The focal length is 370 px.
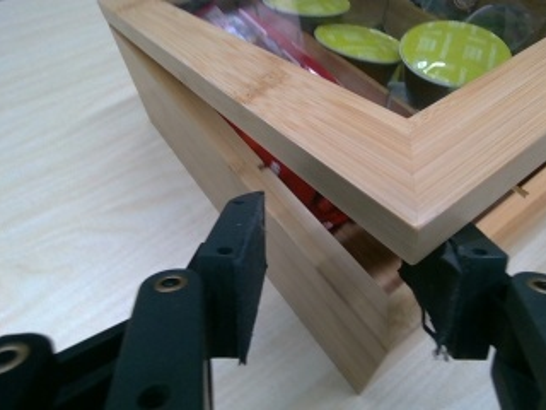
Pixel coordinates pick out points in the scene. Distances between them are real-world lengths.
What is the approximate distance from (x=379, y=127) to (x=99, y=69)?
312 millimetres

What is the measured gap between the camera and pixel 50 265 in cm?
21.7

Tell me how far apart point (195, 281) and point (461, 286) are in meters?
0.051

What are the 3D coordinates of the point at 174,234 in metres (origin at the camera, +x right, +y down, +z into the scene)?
(-0.056, 0.017, 0.221)

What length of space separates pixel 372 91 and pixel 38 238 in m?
0.206

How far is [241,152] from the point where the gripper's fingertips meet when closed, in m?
0.058

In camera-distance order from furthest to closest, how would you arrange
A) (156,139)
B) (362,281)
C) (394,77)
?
(156,139) > (394,77) > (362,281)

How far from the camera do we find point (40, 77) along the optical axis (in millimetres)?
325

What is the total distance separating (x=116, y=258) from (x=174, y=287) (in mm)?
160

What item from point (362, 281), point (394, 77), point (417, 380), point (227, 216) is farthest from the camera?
point (394, 77)

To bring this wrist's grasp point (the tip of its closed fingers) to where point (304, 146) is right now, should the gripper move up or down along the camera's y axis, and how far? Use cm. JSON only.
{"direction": "up", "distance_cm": 2.1}

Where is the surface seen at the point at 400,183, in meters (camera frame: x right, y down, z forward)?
(0.025, -0.004, 0.071)

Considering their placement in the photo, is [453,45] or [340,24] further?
[340,24]

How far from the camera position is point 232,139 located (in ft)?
0.510

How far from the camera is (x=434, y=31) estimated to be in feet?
0.594

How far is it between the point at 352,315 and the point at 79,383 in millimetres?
75

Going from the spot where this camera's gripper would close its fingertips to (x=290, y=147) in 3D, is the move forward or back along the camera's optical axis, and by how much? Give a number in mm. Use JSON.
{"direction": "back", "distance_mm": 24}

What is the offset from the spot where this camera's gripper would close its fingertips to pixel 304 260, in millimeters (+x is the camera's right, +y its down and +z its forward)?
(-9, 11, 14)

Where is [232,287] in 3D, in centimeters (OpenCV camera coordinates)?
(-0.8, 1.7, 7.5)

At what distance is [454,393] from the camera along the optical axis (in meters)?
0.158

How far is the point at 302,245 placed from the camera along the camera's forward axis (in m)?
0.124

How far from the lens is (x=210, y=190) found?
210mm

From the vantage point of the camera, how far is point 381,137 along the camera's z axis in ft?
0.265

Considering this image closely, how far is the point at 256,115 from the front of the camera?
9.5cm

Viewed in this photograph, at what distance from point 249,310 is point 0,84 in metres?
0.345

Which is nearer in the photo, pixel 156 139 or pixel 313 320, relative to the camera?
pixel 313 320

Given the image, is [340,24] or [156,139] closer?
[340,24]
